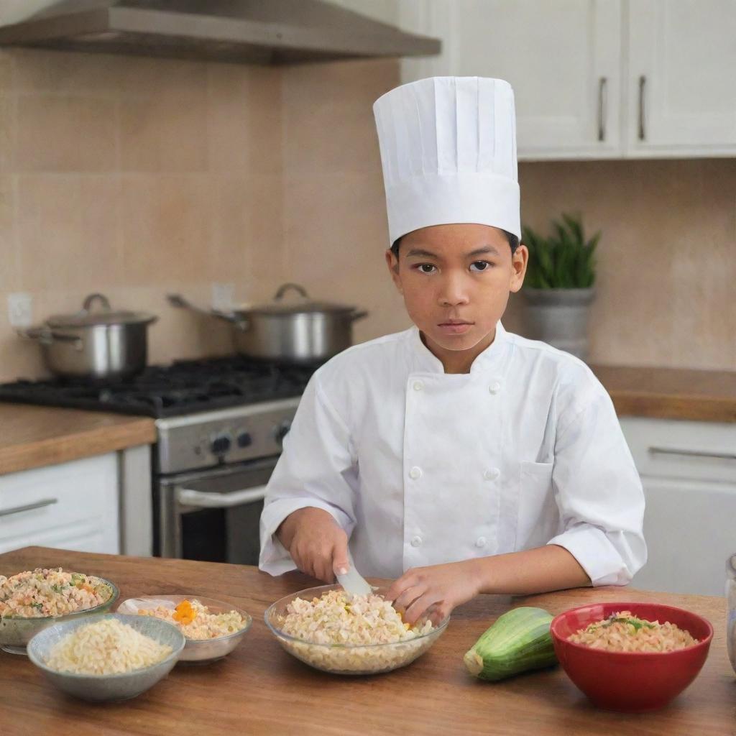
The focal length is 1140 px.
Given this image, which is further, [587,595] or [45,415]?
[45,415]

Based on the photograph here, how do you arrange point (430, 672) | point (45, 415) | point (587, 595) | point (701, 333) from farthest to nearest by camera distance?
point (701, 333) → point (45, 415) → point (587, 595) → point (430, 672)

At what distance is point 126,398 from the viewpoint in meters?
2.63

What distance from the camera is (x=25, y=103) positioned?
9.60 feet

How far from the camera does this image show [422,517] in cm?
160

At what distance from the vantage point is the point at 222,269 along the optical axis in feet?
11.6

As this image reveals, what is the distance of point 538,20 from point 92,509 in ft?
5.33

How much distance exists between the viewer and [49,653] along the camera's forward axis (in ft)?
3.64

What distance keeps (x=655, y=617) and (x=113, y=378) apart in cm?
195

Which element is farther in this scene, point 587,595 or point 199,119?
point 199,119

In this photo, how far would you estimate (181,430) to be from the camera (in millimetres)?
2547

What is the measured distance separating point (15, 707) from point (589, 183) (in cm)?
249

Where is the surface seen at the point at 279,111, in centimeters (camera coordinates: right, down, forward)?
(-28, -82, 368)

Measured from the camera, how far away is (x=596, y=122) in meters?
2.85

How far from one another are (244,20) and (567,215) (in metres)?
1.05

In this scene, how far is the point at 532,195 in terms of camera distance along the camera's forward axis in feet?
10.8

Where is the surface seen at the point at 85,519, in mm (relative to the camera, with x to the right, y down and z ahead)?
(-599, 320, 2424)

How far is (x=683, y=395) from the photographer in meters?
2.65

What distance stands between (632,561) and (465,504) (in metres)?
0.25

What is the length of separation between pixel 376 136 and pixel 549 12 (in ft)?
2.50

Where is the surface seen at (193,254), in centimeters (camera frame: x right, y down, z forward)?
(-52, -34, 342)

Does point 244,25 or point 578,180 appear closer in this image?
point 244,25

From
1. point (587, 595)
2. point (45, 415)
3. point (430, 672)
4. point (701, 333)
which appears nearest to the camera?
point (430, 672)
